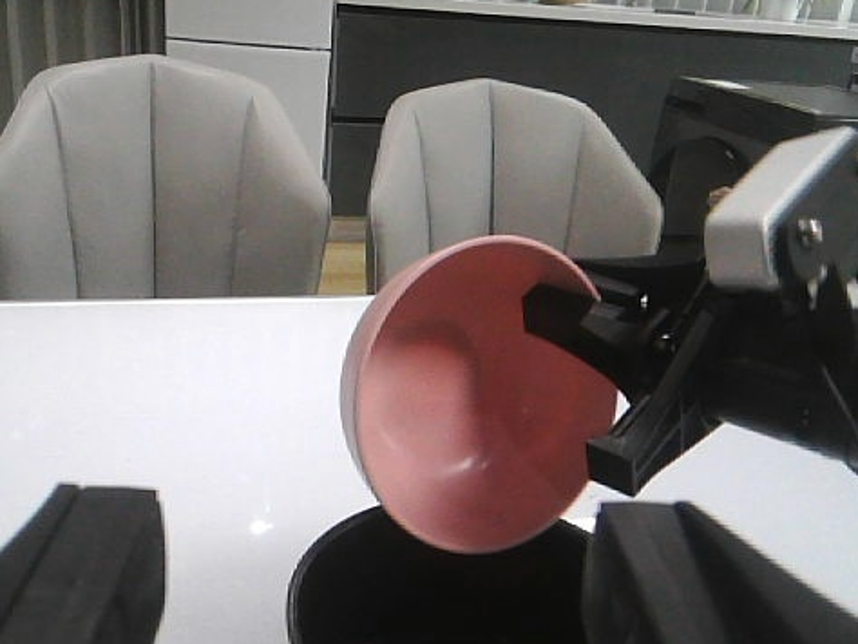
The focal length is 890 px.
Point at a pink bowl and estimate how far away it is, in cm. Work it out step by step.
Pixel: (471, 416)
Edges: (446, 248), (508, 544)
Size in the image = √((508 - 446)² + (544 - 248)²) = 302 px
Physical size ≈ 12.9 cm
Depth = focal length · physical size / size in the image = 890 · 12.9 / 302 = 38.0 cm
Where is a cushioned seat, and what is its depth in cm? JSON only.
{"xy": [149, 176], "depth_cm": 130.8}
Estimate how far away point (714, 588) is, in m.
0.092
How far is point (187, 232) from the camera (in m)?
1.329
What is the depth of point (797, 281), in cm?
27.2
